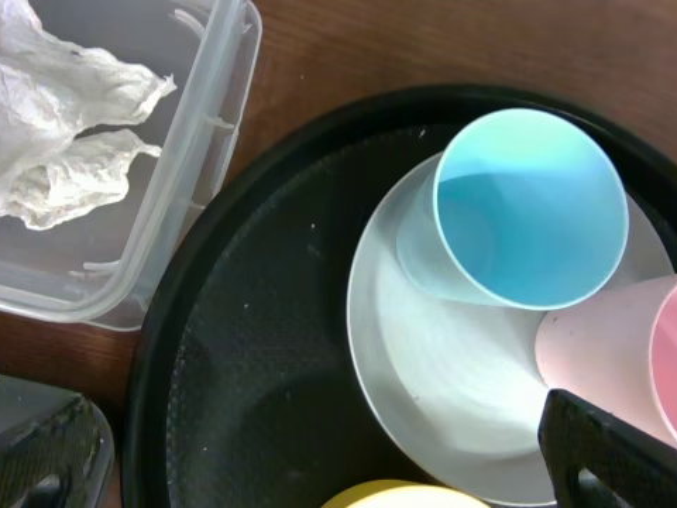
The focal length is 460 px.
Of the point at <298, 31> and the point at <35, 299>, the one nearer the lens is the point at <35, 299>.
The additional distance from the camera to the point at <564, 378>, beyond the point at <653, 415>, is 0.06 m.
